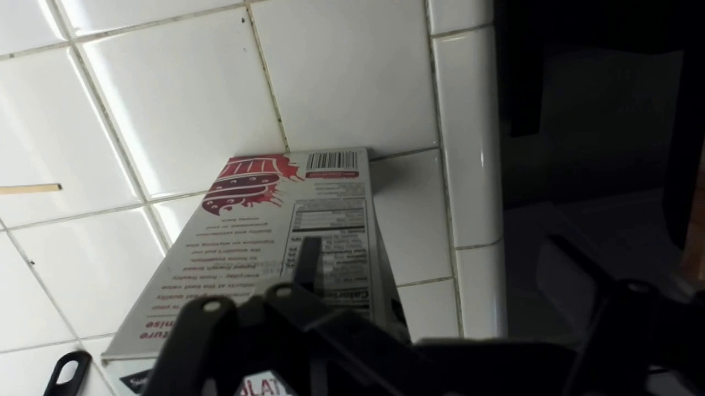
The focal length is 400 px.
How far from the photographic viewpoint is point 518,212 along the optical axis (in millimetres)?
1174

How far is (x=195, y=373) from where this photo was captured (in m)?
0.085

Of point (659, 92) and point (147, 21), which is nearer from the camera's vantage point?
point (147, 21)

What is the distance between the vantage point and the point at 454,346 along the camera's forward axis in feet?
0.313

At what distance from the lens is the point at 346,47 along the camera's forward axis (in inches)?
9.79

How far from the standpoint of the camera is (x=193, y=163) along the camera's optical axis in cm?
28.0

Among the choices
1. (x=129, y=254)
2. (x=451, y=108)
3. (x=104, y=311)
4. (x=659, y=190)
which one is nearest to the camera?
(x=451, y=108)

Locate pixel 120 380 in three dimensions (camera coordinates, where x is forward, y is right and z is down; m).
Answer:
(0.131, -0.076, 0.058)

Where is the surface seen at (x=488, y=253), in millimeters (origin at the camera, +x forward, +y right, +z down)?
(309, 102, 40)

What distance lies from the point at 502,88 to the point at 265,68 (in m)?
0.970

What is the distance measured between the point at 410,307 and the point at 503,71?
916 millimetres

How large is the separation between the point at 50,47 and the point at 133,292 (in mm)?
186

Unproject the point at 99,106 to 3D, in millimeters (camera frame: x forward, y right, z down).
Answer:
(264, -167, -62)

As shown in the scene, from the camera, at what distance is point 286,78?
25.6cm

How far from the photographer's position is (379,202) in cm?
29.3

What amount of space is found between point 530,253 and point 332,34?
928 mm

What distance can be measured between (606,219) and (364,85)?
104.0 centimetres

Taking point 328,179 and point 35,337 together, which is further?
point 35,337

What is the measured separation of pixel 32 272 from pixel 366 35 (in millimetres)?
314

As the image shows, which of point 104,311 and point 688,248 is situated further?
point 688,248

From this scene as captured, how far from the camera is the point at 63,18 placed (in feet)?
0.794

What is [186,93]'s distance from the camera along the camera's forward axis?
26.0 cm

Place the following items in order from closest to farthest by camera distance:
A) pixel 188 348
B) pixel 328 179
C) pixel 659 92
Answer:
pixel 188 348
pixel 328 179
pixel 659 92
